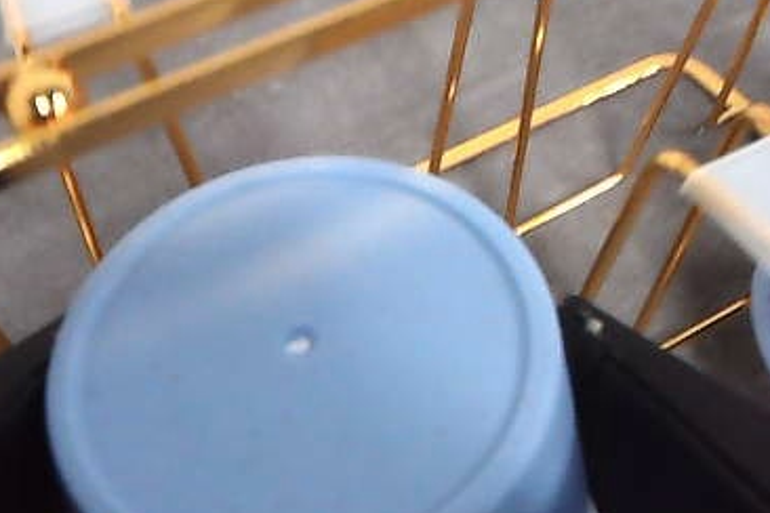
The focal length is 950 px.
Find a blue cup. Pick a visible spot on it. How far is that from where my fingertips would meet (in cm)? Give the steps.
Where the fingertips would meet: at (328, 332), depth ~ 13.3 cm
Blue cup: at (310, 417), depth ~ 9.3 cm
Ahead = object depth - fingertip depth = 9.3 - 13.3 = -4.0 cm
Right of the fingertips ~ -0.2 cm
Down from the fingertips ~ 0.0 cm
Distance = sqrt(ahead**2 + right**2 + down**2) = sqrt((-4.0)**2 + (-0.2)**2 + 0.0**2) = 4.0 cm
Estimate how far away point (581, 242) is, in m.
0.296
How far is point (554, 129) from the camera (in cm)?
32.3
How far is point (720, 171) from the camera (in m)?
0.137
